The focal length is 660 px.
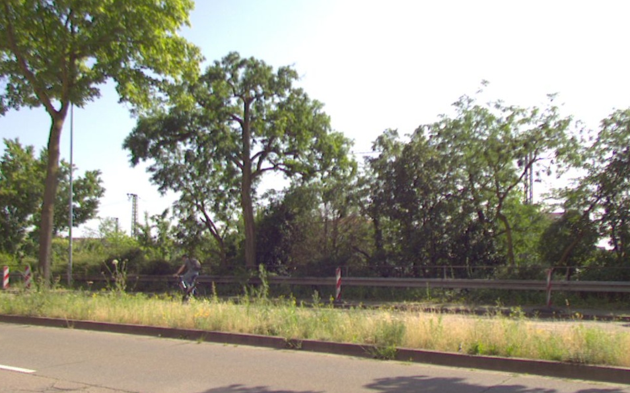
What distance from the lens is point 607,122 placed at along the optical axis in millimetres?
25296

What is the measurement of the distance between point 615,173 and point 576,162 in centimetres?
237

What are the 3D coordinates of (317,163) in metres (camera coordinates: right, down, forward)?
(0.11, -1.48, 31.31)

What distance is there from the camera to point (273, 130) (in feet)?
89.2

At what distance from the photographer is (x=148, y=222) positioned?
37209 mm

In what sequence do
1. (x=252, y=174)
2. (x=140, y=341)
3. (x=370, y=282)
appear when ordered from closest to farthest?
(x=140, y=341) → (x=370, y=282) → (x=252, y=174)

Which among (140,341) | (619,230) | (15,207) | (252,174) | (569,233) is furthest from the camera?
(15,207)

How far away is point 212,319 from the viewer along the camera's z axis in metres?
11.5

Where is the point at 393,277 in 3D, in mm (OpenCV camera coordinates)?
(3084, 3106, 25980)

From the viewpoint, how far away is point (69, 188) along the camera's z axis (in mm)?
38469

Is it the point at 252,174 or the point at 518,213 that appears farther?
the point at 252,174

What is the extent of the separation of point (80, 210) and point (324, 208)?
15.6 m

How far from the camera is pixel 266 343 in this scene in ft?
32.5

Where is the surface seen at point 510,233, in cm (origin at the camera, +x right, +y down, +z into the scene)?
(798, 150, 2725)

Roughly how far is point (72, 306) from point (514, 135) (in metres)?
15.4

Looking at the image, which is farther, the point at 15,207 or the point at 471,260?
the point at 15,207

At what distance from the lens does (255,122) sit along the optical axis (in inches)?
1015

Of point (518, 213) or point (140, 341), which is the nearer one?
point (140, 341)

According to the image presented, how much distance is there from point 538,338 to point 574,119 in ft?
51.9

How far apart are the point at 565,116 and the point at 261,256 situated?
13.9m

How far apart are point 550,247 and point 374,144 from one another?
8.97 m

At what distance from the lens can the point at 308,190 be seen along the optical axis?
33094mm

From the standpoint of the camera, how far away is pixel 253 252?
96.1ft
